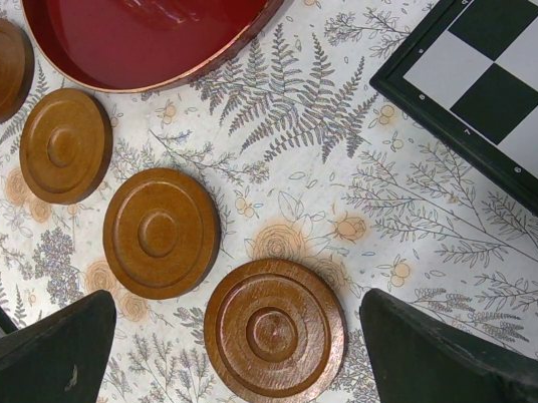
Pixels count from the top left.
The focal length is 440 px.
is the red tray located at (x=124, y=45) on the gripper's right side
no
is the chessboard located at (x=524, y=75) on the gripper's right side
yes
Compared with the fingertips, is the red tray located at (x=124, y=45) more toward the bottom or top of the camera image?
top
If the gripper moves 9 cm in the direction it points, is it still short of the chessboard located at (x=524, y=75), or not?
yes
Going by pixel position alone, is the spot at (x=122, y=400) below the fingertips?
yes
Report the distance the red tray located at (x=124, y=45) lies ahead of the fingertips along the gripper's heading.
approximately 0.303 m
